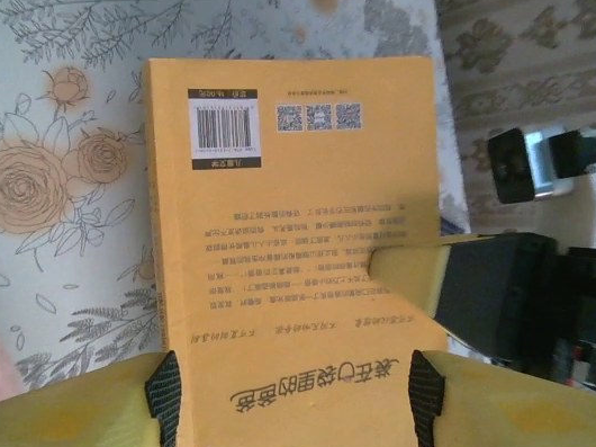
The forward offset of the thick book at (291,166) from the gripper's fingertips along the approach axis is 13.9 cm.
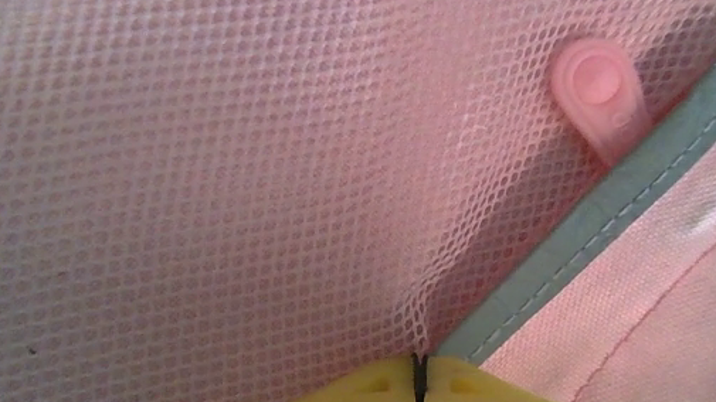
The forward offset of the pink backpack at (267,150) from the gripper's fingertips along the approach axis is 1.3 cm.
